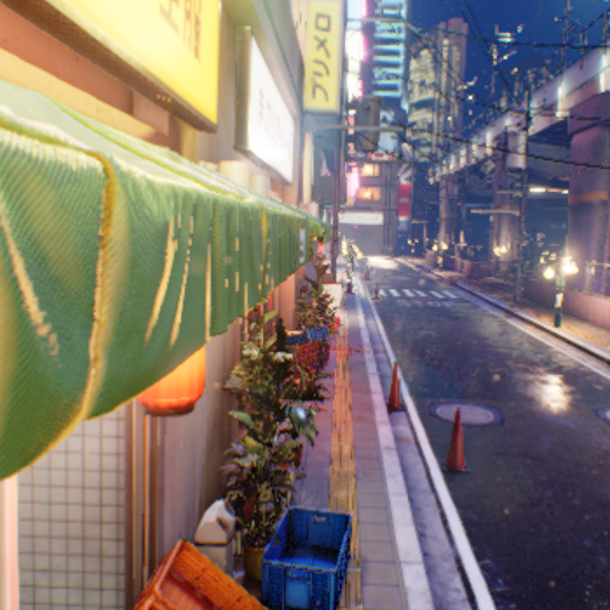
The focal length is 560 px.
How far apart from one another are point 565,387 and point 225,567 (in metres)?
9.88

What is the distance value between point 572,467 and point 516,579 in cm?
317

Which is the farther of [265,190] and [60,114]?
[265,190]

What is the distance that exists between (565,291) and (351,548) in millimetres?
19362

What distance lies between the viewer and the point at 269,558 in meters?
4.97

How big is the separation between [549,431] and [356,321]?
9.90m

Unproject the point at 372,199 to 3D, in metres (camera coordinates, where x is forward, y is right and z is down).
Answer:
(70.16, 8.71, -13.63)

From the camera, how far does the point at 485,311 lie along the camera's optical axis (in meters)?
23.9

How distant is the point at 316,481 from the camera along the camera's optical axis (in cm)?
705

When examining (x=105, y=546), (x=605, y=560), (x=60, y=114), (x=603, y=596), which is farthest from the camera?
(x=605, y=560)

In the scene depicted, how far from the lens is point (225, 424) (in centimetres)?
671

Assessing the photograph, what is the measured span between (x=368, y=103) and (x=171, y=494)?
14.6 metres

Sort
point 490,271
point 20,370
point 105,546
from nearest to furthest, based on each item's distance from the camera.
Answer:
point 20,370 < point 105,546 < point 490,271

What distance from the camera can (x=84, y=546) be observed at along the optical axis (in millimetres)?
4545

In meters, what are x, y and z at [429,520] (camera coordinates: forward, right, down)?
(6.55, 1.47, 2.48)

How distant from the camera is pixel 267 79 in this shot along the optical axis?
761 cm

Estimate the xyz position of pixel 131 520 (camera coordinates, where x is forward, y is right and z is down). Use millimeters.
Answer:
(4325, -1274, 1585)

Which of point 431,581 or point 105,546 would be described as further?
point 431,581

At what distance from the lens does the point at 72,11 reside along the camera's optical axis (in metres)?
2.27

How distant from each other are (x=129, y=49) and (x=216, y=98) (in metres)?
1.99

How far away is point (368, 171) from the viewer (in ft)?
230

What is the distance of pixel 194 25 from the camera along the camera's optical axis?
13.1 feet

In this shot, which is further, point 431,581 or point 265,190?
point 265,190
